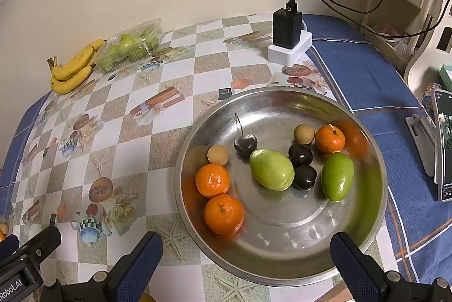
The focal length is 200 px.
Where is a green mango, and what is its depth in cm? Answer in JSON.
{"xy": [272, 168], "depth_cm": 19.9}
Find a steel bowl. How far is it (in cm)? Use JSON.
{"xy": [281, 245], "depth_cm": 20.1}
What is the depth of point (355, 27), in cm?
43.2
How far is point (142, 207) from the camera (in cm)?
23.0
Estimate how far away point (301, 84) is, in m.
0.294
